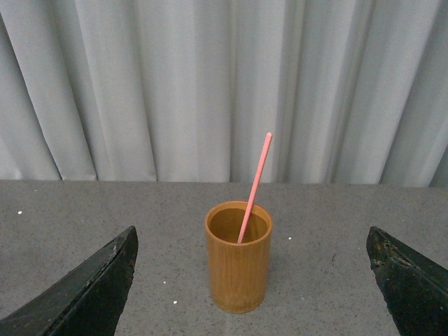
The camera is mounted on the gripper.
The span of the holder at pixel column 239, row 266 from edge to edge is 0.074 m.
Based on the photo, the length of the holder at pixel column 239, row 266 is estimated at 0.149 m.
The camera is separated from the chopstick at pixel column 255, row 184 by 0.360 m.
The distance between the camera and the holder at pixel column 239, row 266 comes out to 0.324 m.
